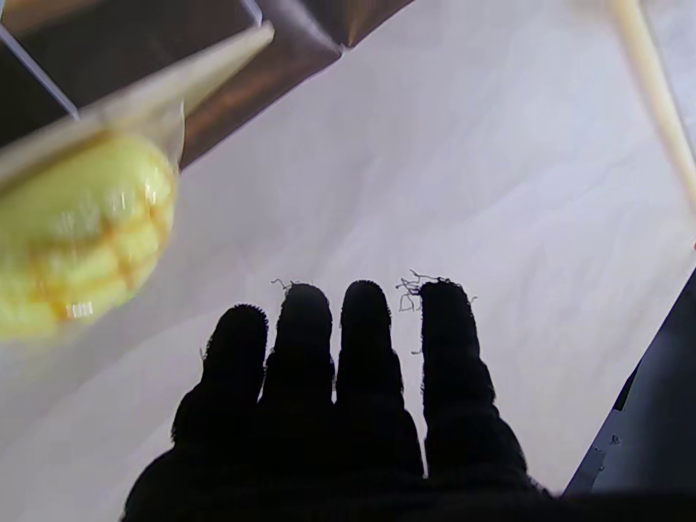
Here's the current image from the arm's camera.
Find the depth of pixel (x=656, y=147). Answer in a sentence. Pixel (x=656, y=147) is at a depth of 0.865m.
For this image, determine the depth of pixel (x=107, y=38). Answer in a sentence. Pixel (x=107, y=38) is at a depth of 0.410m.
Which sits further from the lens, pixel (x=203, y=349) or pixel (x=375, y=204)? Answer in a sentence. For pixel (x=375, y=204) versus pixel (x=203, y=349), the deeper object is pixel (x=375, y=204).
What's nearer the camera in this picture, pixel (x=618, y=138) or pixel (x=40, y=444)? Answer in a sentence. In the comparison between pixel (x=618, y=138) and pixel (x=40, y=444), the closer to the camera is pixel (x=40, y=444).
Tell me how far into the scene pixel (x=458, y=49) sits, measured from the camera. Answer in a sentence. The z-distance from the camera to pixel (x=458, y=49) is 0.620m.
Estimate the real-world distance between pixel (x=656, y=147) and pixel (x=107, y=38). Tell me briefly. Straight-line distance, pixel (x=656, y=147) to pixel (x=107, y=38): 1.039m.
